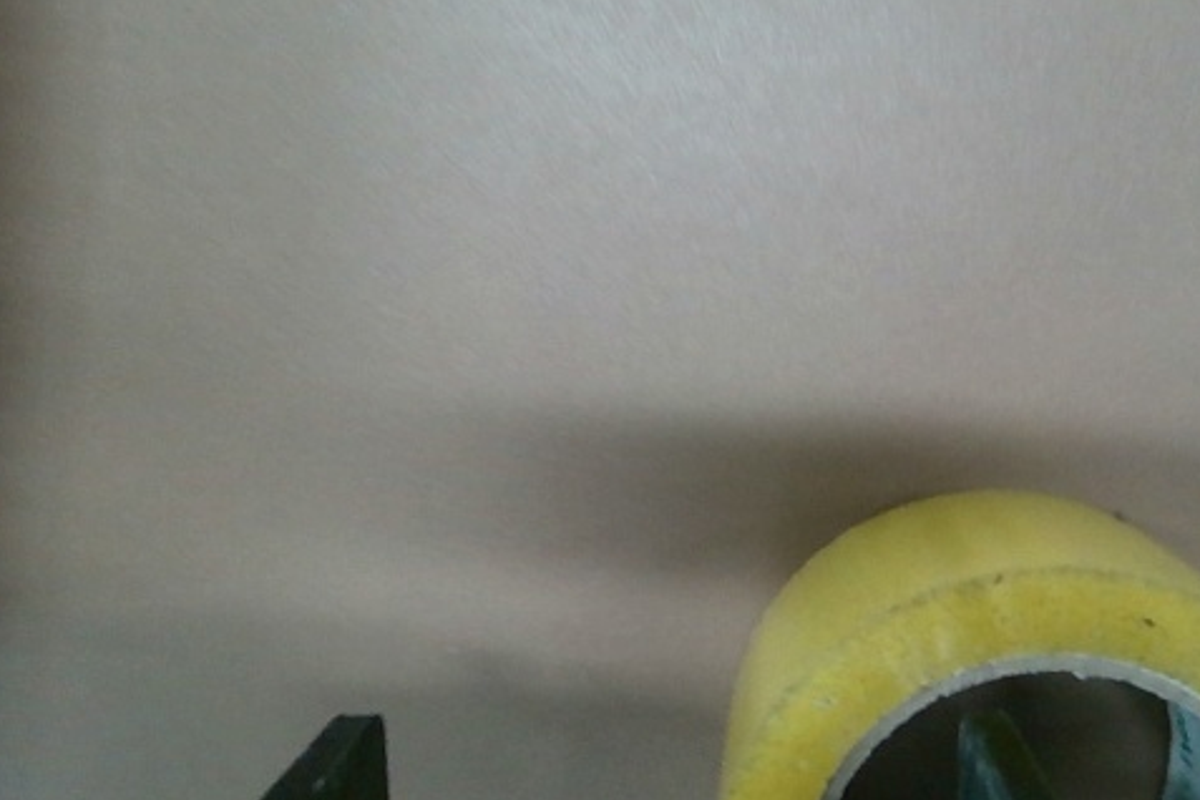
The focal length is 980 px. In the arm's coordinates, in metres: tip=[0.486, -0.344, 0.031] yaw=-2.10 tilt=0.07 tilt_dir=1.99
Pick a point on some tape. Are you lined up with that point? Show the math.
Tape: at (977, 589)
Spot straight below the gripper: (694, 648)
Error right in the picture ≈ 0.047 m
Error up in the picture ≈ 0.033 m
Picture right, in the arm's axes = (cos(yaw), sin(yaw)) = (cos(-2.10), sin(-2.10)) = (-0.505, -0.863)
Picture up, in the arm's axes = (-sin(yaw), cos(yaw)) = (0.863, -0.505)
Move = error right × picture right + error up × picture up = 0.047 × (-0.505, -0.863) + 0.033 × (0.863, -0.505) = (0.005, -0.057) m
New position = tip + move = (0.486, -0.344) + (0.005, -0.057) = (0.491, -0.401) m
Length of the move = √(0.005² + (-0.057)²) = 0.057 m
Lined up (within 0.02 m)? 0.057 ≥ 0.02, so no
